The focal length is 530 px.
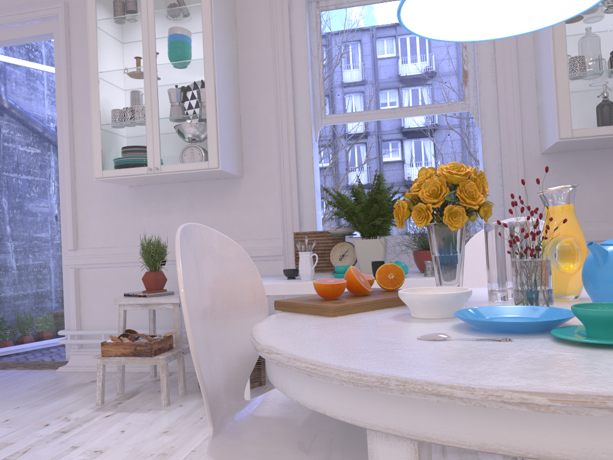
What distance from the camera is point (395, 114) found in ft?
11.0

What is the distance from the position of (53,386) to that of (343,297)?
2.65 meters

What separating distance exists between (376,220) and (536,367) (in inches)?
79.5

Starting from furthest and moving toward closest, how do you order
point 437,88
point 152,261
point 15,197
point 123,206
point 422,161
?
point 422,161, point 15,197, point 123,206, point 437,88, point 152,261

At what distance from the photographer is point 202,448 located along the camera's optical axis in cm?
210

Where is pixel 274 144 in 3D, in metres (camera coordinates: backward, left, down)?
(-3.39, 0.20, -0.55)

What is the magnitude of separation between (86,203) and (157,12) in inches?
54.5

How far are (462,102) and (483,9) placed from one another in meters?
1.64

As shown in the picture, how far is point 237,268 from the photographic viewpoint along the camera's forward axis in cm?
124

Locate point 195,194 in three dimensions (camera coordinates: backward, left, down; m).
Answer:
(-3.50, 0.73, -0.23)

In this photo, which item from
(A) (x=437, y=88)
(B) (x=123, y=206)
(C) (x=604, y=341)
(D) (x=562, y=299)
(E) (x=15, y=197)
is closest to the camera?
(C) (x=604, y=341)

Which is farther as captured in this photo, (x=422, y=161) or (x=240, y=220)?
(x=422, y=161)

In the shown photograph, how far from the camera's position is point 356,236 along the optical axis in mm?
6618

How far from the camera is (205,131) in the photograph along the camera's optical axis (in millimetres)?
3065

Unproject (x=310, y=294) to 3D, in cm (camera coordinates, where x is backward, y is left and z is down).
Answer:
(-332, -3, 41)

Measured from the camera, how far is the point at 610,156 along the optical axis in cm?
296

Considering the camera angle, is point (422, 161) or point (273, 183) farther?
point (422, 161)

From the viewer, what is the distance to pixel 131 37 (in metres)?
3.17

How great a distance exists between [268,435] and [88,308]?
301 centimetres

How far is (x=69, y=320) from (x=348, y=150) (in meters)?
2.80

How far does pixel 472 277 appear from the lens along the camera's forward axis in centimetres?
197

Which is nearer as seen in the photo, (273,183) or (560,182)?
(560,182)

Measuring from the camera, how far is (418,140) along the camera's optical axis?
255 inches
